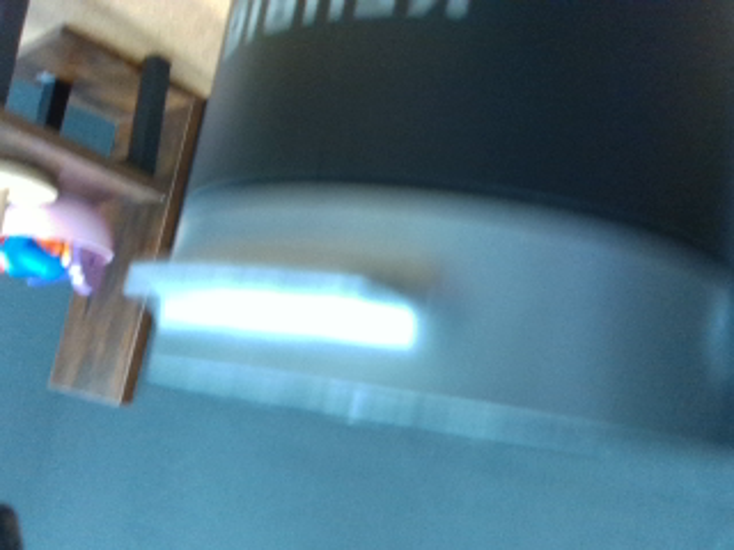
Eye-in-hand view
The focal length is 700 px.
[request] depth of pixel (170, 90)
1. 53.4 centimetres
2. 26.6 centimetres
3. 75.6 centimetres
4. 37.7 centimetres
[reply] 3
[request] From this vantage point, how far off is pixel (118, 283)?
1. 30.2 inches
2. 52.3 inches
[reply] 1
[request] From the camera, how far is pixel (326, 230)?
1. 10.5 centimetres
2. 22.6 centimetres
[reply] 1
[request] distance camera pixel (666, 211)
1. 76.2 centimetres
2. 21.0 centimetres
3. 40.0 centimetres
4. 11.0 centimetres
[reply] 4
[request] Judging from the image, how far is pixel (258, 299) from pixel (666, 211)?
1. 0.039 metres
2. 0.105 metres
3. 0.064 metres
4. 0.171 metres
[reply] 3
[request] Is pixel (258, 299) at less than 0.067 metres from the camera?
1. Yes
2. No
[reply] 2
